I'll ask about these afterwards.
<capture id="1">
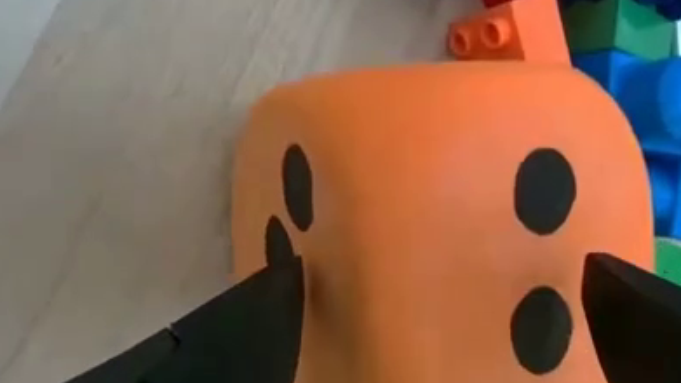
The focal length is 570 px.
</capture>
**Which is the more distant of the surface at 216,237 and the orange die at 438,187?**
The surface at 216,237.

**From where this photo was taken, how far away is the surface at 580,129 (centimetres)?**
About 10.7 centimetres.

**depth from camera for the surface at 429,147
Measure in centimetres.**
About 9.4 centimetres.

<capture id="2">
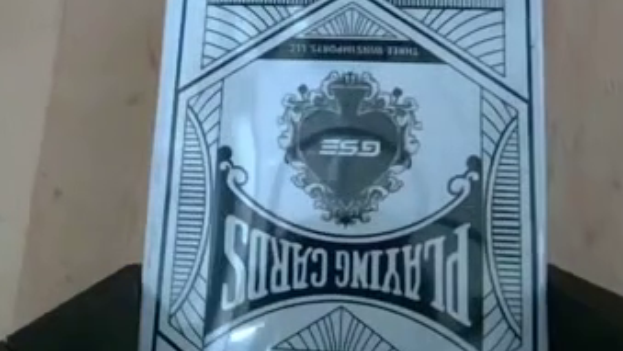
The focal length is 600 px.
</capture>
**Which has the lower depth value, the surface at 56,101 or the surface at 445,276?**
The surface at 445,276.

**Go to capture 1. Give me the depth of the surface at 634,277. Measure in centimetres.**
About 8.9 centimetres.

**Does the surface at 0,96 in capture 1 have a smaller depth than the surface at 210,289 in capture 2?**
No.

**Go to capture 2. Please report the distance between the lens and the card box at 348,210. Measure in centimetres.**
About 9.9 centimetres.

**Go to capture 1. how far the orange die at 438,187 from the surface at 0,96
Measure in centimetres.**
About 10.8 centimetres.

